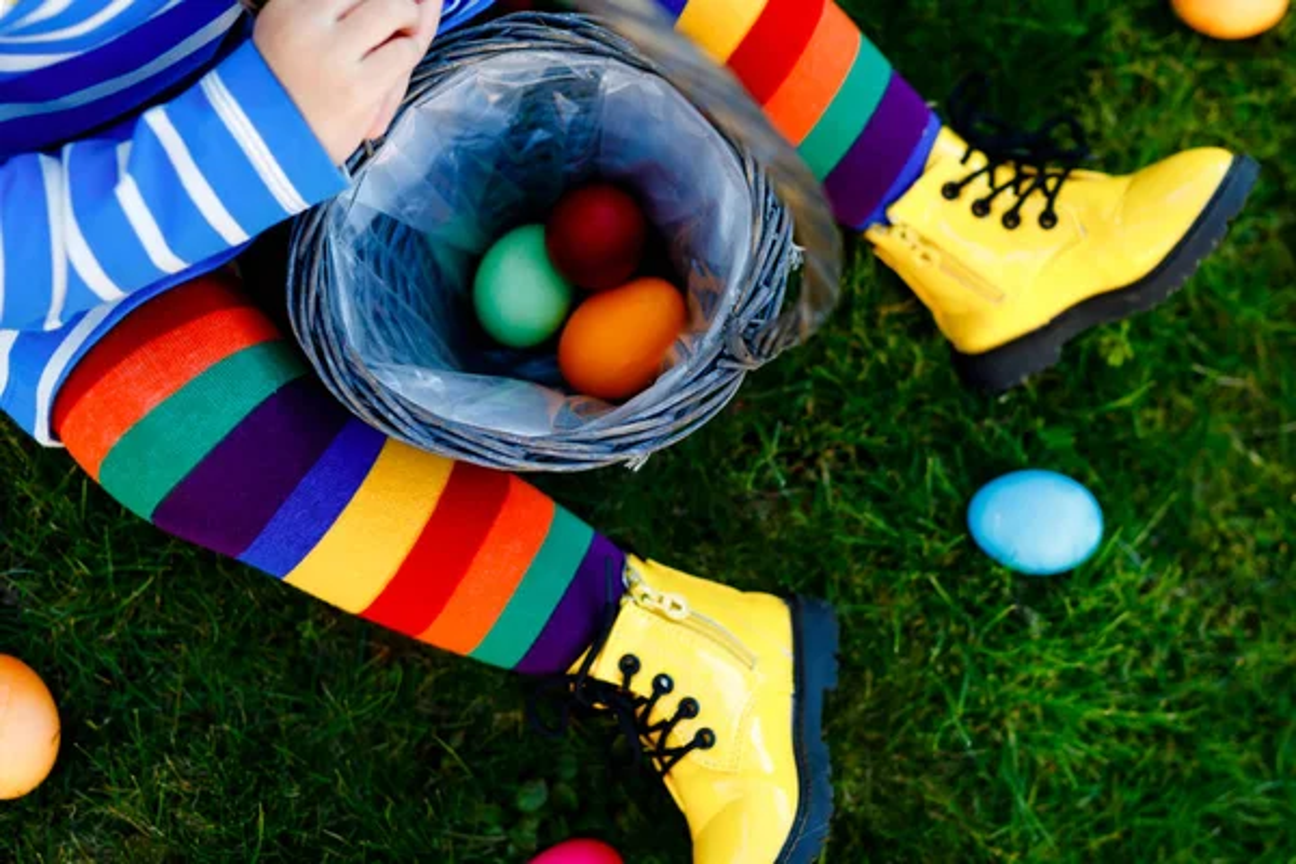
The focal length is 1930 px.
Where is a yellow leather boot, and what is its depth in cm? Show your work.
Location: (1048, 243)
Edges: (893, 268), (1247, 195)
Span in pixels = sqrt((1247 - 893)**2 + (268 - 195)**2) = 361 px
Actual span ~ 15.9 cm
Distance from the camera = focal length * actual span / span in pixels = 1930 * 15.9 / 361 = 85.0 cm
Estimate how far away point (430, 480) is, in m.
0.77
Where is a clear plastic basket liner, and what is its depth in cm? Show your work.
Location: (515, 184)
Edges: (342, 335), (709, 128)
Span in pixels = sqrt((709 - 342)**2 + (335 - 128)**2) = 421 px
Actual span ~ 16.9 cm
Distance from the camera = focal length * actual span / span in pixels = 1930 * 16.9 / 421 = 77.5 cm
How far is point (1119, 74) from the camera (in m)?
0.92
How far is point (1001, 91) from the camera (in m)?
0.91
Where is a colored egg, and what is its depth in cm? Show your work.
Location: (1035, 523)
Edges: (968, 515), (1100, 530)
Span in pixels = sqrt((1100 - 968)**2 + (530 - 515)**2) = 133 px
Actual span ~ 5.9 cm
Distance from the camera = focal length * actual span / span in pixels = 1930 * 5.9 / 133 = 85.6 cm
